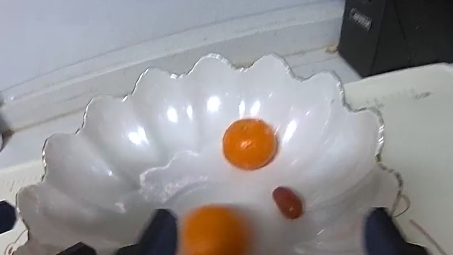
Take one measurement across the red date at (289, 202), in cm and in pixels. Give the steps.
Physical span ~ 2.7 cm
Edge pixels: (280, 187), (298, 217)
Span in pixels = sqrt((298 - 280)**2 + (217 - 187)**2) = 35 px
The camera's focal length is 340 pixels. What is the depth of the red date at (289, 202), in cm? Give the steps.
Distance from the camera = focal length * physical span / span in pixels = 340 * 2.7 / 35 = 26.2 cm
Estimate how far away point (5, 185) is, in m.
0.322
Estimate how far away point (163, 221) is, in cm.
11.0
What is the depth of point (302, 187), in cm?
27.4
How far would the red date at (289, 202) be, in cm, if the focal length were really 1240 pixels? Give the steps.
Distance from the camera = focal length * physical span / span in pixels = 1240 * 2.7 / 35 = 95.7 cm
